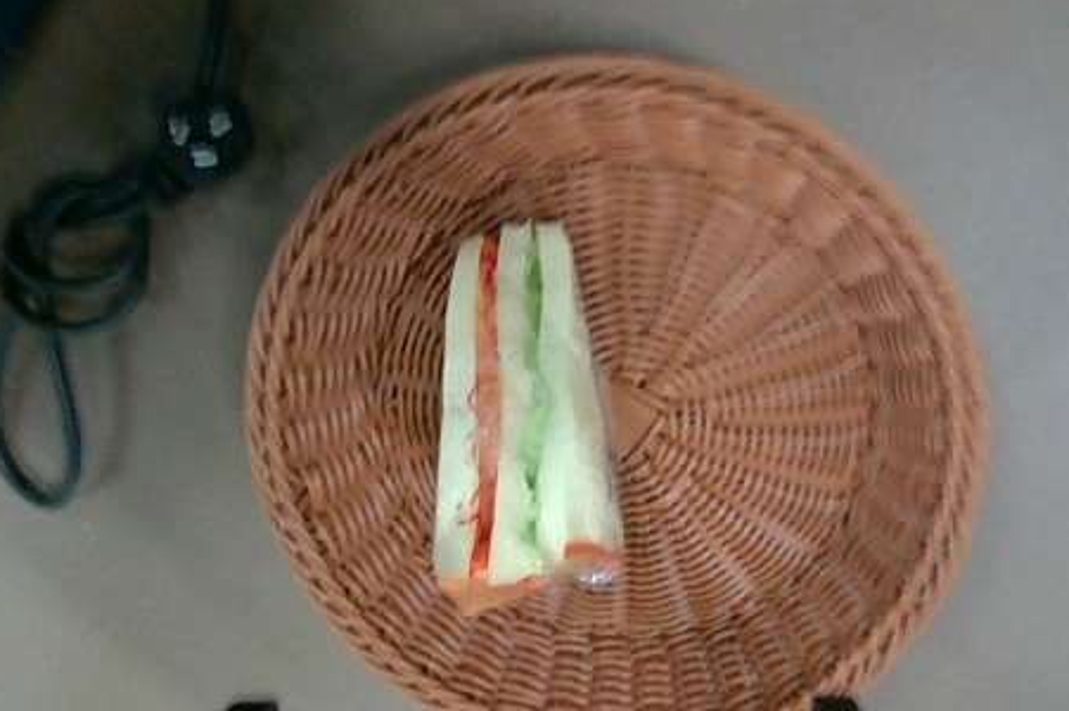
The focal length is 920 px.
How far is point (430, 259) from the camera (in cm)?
39.2
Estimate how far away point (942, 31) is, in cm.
36.4
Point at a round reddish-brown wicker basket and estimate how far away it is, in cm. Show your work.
Position in the image: (809, 380)
Edge pixels: (337, 169), (895, 658)
Size in the image = √((895 - 337)² + (658 - 169)²) = 742 px
Real size ≈ 29.0 cm
Distance from the camera = focal length · real size / size in the image = 920 · 29.0 / 742 = 36.0 cm
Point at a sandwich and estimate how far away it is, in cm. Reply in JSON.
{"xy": [520, 442], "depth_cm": 31.8}
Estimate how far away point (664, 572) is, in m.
0.41
